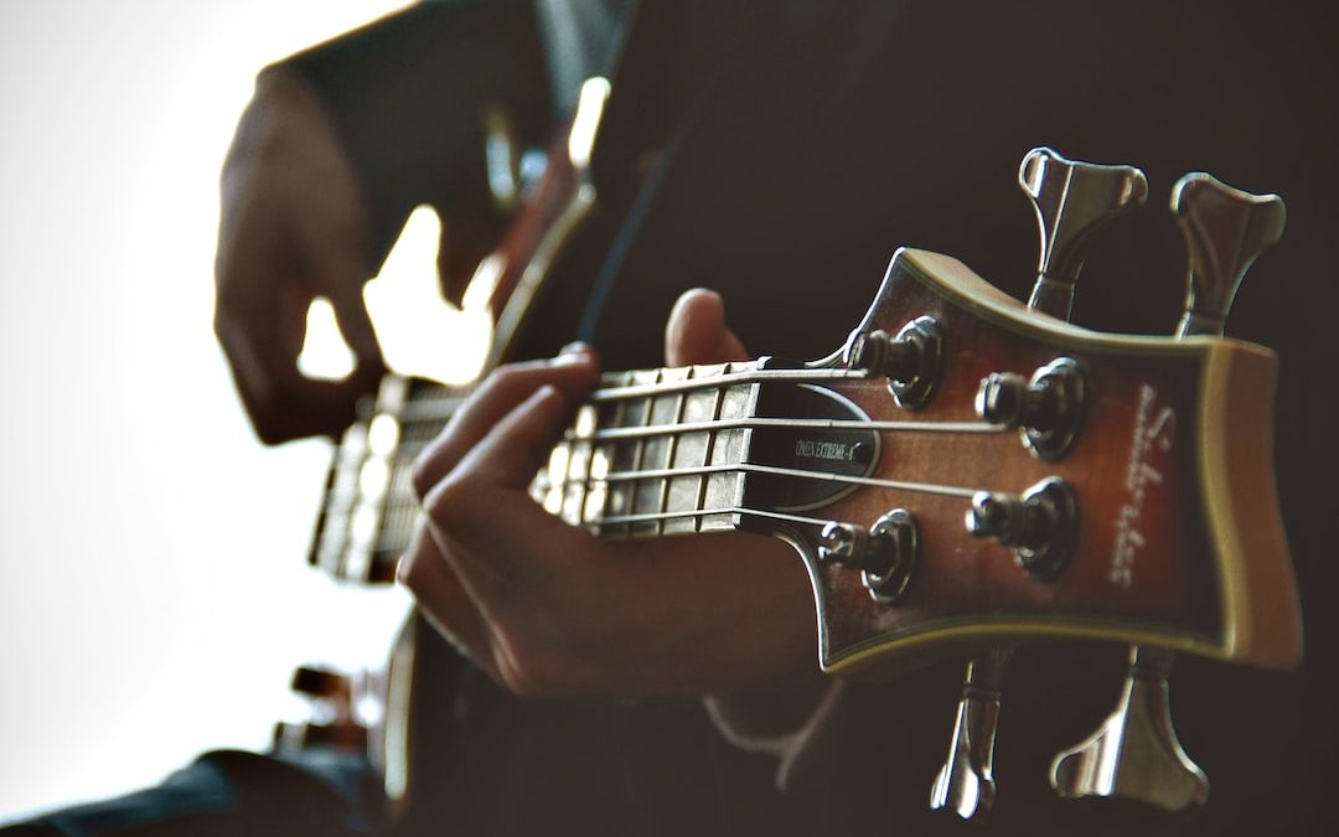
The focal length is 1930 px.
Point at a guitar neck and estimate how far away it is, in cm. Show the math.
Location: (584, 475)
Edge pixels: (327, 496), (749, 435)
Size in the image = √((749 − 327)² + (496 − 435)²) = 426 px
Real size ≈ 13.1 cm
Distance = focal length × real size ÷ size in the image = 1930 × 13.1 ÷ 426 = 59.3 cm
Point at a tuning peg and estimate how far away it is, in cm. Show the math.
Location: (1071, 217)
Edge pixels: (1043, 310), (1089, 164)
Size in the image = √((1089 − 1043)² + (310 − 164)²) = 153 px
Real size ≈ 3.3 cm
Distance = focal length × real size ÷ size in the image = 1930 × 3.3 ÷ 153 = 41.6 cm
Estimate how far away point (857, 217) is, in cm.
57.8
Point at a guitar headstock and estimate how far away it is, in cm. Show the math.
Location: (1055, 486)
Edge pixels: (794, 434), (1281, 526)
Size in the image = √((1281 − 794)² + (526 − 434)²) = 496 px
Real size ≈ 10.1 cm
Distance = focal length × real size ÷ size in the image = 1930 × 10.1 ÷ 496 = 39.3 cm
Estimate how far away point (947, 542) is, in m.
0.428
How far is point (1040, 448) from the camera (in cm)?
39.9
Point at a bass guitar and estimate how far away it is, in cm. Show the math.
Location: (976, 478)
Edge pixels: (373, 430), (1277, 504)
Size in the image = √((1277 − 373)² + (504 − 430)²) = 907 px
Real size ≈ 19.5 cm
Distance = focal length × real size ÷ size in the image = 1930 × 19.5 ÷ 907 = 41.5 cm
